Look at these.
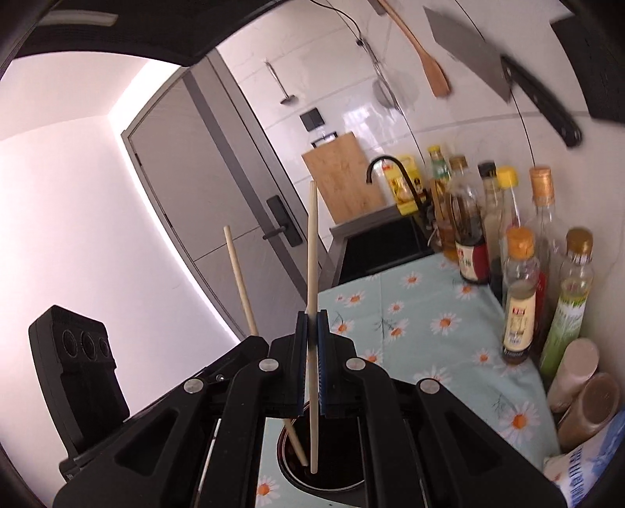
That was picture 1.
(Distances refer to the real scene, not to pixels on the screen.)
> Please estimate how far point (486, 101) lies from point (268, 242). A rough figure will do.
118 centimetres
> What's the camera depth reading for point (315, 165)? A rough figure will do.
101 centimetres
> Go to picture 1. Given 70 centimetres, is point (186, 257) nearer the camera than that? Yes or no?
No
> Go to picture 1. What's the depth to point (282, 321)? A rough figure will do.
153 centimetres
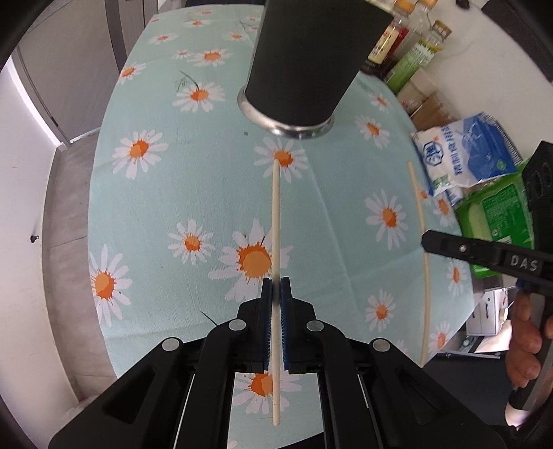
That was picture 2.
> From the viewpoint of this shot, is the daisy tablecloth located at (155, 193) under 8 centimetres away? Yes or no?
No
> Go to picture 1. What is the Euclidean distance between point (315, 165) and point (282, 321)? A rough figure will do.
100 centimetres
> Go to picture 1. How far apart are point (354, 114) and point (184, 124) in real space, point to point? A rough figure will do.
93 centimetres
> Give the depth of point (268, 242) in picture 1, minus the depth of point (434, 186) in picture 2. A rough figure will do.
104 centimetres
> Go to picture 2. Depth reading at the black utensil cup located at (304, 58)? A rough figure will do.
13 centimetres
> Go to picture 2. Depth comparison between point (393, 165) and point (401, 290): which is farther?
Point (393, 165)
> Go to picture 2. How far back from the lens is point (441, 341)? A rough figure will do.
19 centimetres
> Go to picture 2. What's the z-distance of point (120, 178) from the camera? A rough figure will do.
16 centimetres
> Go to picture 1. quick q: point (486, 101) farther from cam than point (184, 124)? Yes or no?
No
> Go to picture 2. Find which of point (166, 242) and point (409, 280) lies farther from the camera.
Point (409, 280)
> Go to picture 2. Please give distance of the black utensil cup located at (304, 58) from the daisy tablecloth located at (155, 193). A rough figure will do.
17 centimetres
